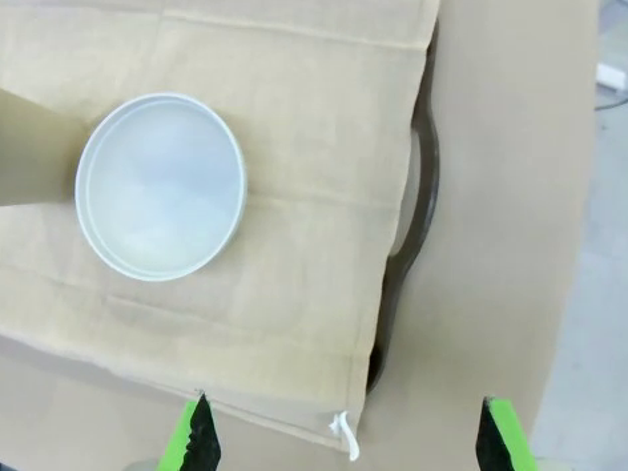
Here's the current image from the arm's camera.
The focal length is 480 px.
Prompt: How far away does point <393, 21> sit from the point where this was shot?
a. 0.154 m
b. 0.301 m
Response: b

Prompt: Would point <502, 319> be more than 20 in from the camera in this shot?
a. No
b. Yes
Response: a

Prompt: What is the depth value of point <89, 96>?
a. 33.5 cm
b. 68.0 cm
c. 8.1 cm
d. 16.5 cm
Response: a

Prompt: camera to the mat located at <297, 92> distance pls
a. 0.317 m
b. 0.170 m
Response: a

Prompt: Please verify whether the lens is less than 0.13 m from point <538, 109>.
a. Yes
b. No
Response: b

